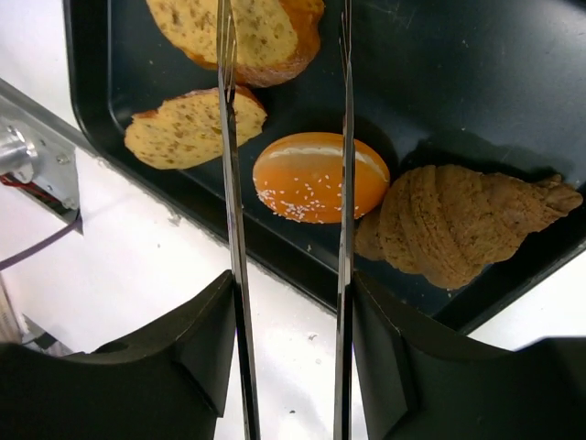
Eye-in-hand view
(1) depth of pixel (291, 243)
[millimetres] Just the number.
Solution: 292
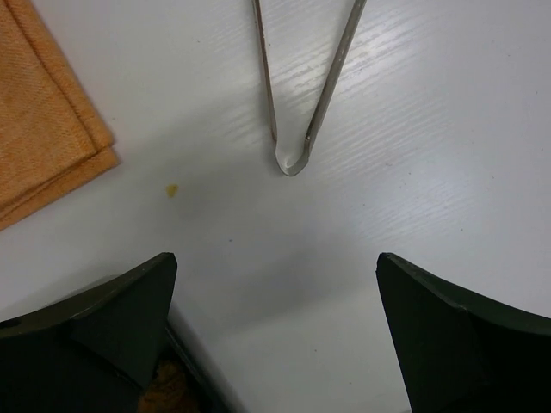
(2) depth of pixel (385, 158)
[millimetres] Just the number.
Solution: 220
